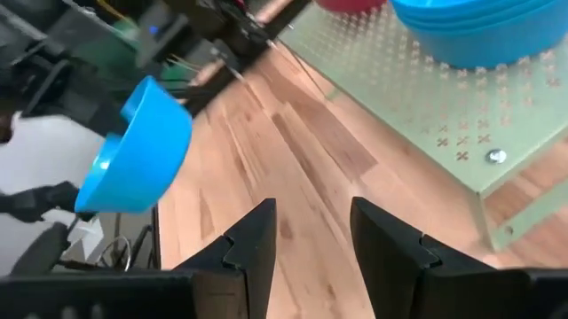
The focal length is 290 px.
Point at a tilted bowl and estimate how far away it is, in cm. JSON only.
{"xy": [138, 163], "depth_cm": 19.4}
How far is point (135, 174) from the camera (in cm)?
19.5
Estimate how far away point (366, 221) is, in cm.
8.6
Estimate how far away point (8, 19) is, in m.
0.23
